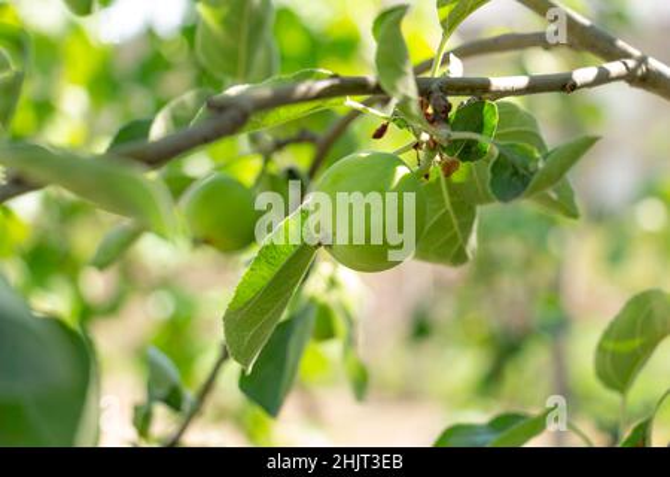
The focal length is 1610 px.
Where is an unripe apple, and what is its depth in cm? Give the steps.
Pixel: (368, 182)
Opposite edges: (369, 270), (374, 152)
Size in the image = √((374 − 369)² + (270 − 152)²) = 118 px
Actual size ≈ 4.0 cm
Depth = focal length × actual size ÷ size in the image = 1610 × 4.0 ÷ 118 = 54.6 cm
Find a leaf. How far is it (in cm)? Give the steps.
Pixel: (267, 289)
Opposite edges: (233, 358), (304, 209)
Size in the image = √((304 − 233)² + (358 − 209)²) = 165 px
Actual size ≈ 5.6 cm
Depth = focal length × actual size ÷ size in the image = 1610 × 5.6 ÷ 165 = 54.6 cm
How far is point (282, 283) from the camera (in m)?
0.547
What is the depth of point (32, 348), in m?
0.369
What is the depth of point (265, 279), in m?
0.542
